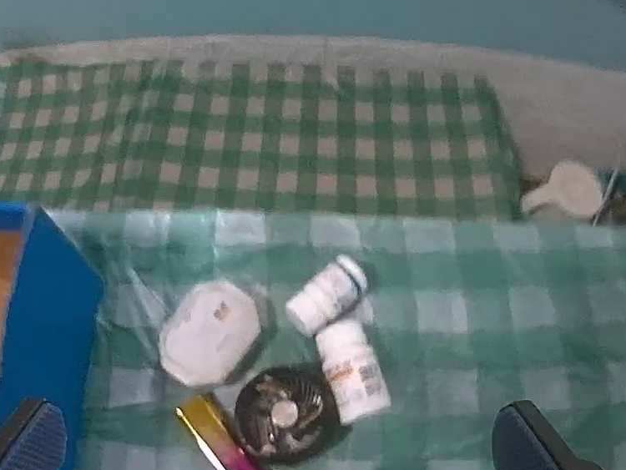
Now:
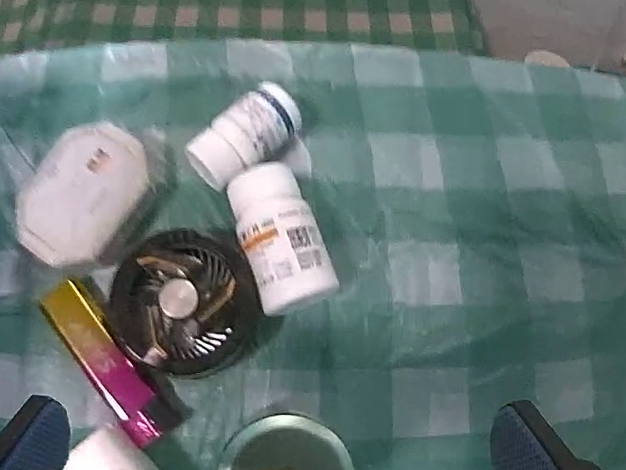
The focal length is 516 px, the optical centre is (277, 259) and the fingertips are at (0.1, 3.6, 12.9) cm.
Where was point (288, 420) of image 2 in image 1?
out of view
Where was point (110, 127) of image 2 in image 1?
[228, 284]
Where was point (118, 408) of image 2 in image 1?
out of view
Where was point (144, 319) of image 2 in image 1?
[260, 426]
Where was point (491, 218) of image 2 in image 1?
[501, 351]
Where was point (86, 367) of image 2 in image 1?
[211, 457]
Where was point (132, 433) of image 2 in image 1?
out of view
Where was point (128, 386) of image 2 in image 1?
out of view
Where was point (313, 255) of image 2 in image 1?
[375, 385]
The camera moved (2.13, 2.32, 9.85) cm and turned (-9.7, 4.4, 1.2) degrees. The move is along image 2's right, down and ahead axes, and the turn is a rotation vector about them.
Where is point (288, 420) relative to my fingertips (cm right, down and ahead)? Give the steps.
Same point in image 1: out of view, so can't triangulate
Depth by eye: about 15.2 cm
Right of the camera: about 0.3 cm
Down from the camera: about 4.9 cm
From the fingertips = (right, down, depth) - fingertips = (0.3, 4.9, 15.2) - (0.1, 3.6, 12.9) = (0.2, 1.3, 2.3) cm
Would the fingertips close on that exact spot? no
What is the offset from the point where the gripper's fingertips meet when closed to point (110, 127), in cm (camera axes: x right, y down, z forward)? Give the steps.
Same point in image 1: (228, 284)
Lens distortion: too large to triangulate
Depth by eye: about 22.3 cm
Right of the camera: about -7.7 cm
Down from the camera: about -6.1 cm
From the fingertips = (right, down, depth) - fingertips = (-7.7, -6.1, 22.3) - (0.1, 3.6, 12.9) = (-7.8, -9.7, 9.4) cm
Would the fingertips close on that exact spot? no
